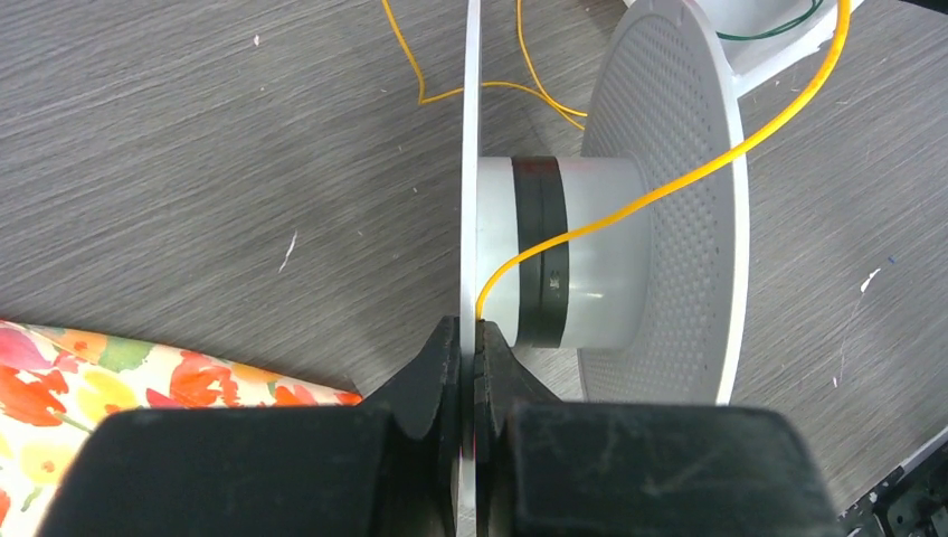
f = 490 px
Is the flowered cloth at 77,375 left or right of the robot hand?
left
